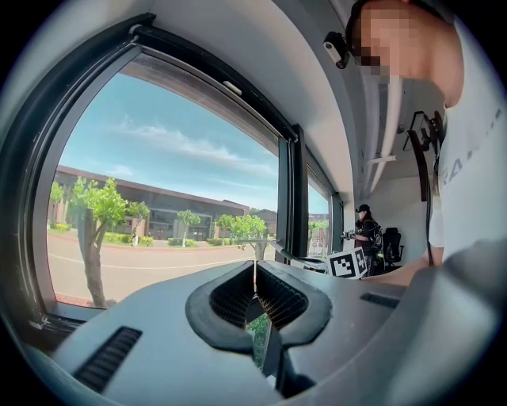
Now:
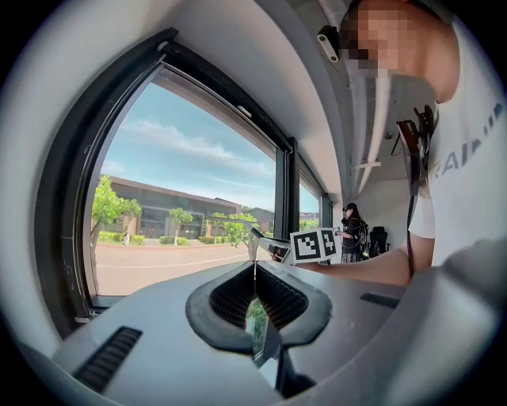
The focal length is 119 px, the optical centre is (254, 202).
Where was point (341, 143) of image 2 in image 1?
[352, 134]
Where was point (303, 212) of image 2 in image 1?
[312, 214]
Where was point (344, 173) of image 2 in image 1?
[355, 170]
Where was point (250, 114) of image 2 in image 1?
[240, 91]
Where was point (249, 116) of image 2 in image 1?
[240, 93]
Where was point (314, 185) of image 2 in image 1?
[324, 183]
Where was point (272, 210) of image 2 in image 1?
[276, 210]
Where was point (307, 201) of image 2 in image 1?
[316, 202]
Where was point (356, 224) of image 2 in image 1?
[371, 226]
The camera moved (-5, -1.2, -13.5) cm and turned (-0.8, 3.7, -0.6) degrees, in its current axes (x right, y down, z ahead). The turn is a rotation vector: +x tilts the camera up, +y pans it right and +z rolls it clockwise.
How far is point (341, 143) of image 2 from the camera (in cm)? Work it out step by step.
Match in image 1: (352, 134)
Lens distortion: too large to triangulate
Depth by eye ≈ 105.3 cm
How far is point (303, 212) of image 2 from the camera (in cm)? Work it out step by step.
Match in image 1: (312, 214)
Lens distortion: small
With the camera's turn undone = (312, 214) rotated by (0.8, -3.7, 0.6) degrees = (303, 213)
Shift in y = 213 - 212 = 1 px, too small to triangulate
Depth by eye ≈ 122.6 cm
